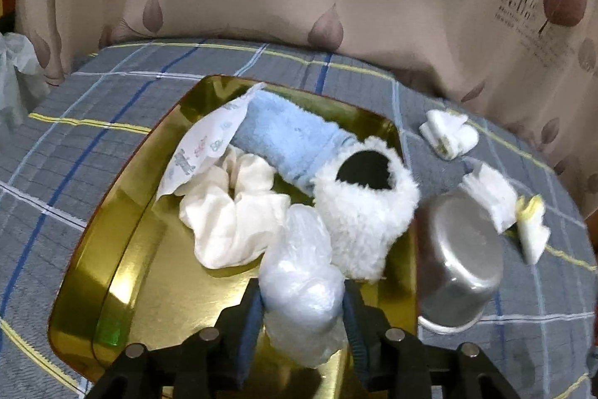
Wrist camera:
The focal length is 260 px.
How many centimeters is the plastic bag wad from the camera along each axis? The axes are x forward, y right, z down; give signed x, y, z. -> (10.5, 0.0, 2.8)
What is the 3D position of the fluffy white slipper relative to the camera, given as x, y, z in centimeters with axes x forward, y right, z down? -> (13.7, 3.4, 0.0)
